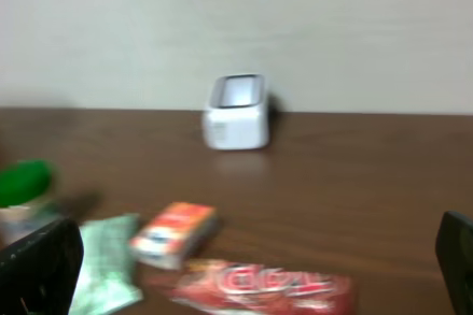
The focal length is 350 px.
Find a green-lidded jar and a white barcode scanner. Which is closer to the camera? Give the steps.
Green-lidded jar: at (17, 189), depth ≈ 35.9 cm
White barcode scanner: at (235, 115), depth ≈ 51.2 cm
Depths: 35.9 < 51.2
Answer: green-lidded jar
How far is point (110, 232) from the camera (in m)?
0.361
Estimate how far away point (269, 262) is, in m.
0.333
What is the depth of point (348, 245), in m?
0.338
